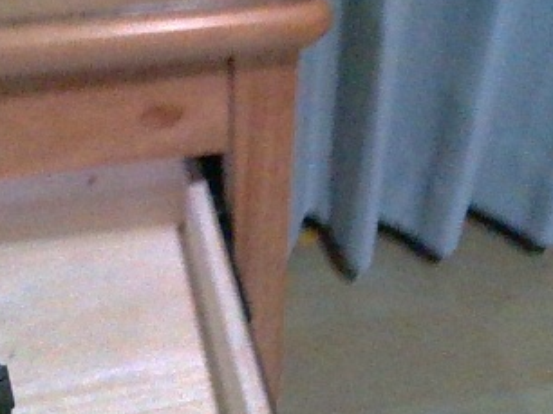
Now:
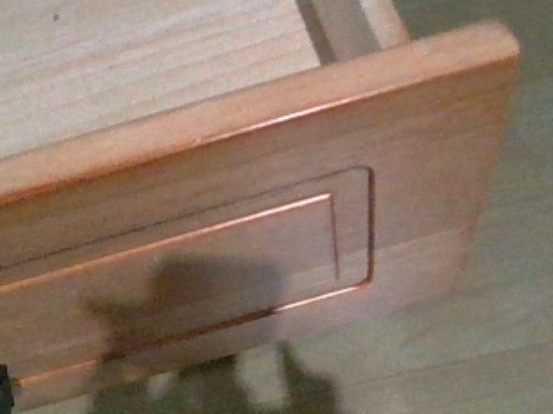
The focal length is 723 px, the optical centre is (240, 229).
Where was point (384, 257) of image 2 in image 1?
out of view
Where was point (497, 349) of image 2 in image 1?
out of view
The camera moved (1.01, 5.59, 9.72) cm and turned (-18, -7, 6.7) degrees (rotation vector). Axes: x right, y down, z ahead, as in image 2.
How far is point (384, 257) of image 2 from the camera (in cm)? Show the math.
In image 1: out of view, so can't triangulate
Depth by eye ≈ 26.0 cm
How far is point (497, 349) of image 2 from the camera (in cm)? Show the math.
In image 1: out of view, so can't triangulate
Depth by eye ≈ 56.2 cm
